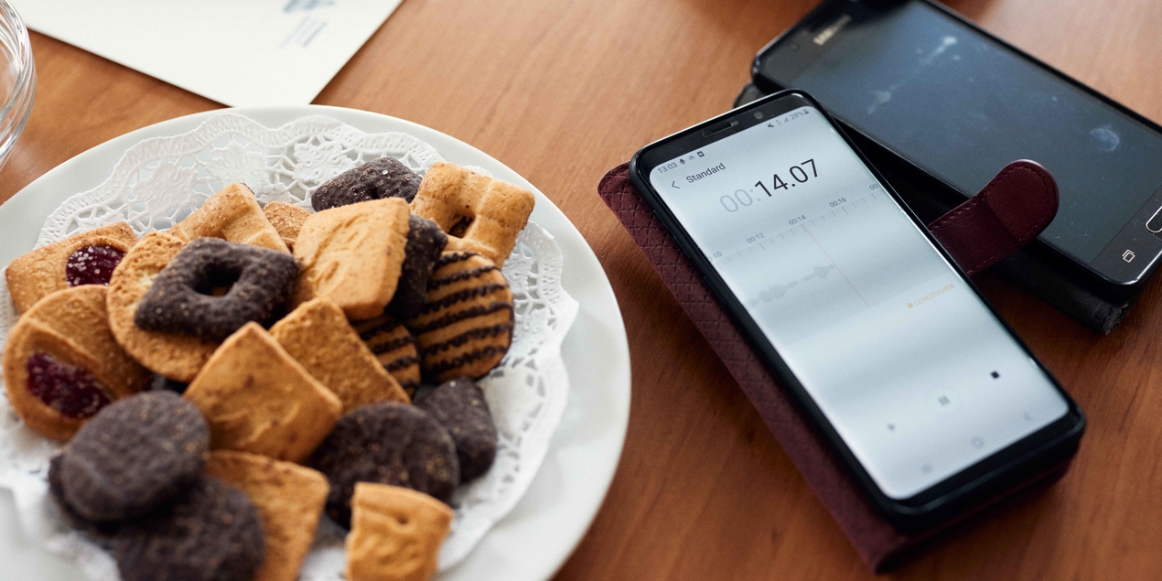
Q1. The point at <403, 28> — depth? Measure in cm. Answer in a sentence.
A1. Along the camera's viewing axis, the point at <403, 28> is 39.8 cm out.

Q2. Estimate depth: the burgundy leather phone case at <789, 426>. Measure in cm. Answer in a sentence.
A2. Looking through the camera, the burgundy leather phone case at <789, 426> is about 28.6 cm away.

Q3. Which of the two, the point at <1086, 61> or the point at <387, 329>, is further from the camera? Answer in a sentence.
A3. Depth comparison of the point at <1086, 61> and the point at <387, 329>: the farther is the point at <1086, 61>.

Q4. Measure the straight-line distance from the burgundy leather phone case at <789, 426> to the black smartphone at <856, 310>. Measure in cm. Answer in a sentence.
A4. The segment joining the burgundy leather phone case at <789, 426> and the black smartphone at <856, 310> has a length of 4.1 cm.

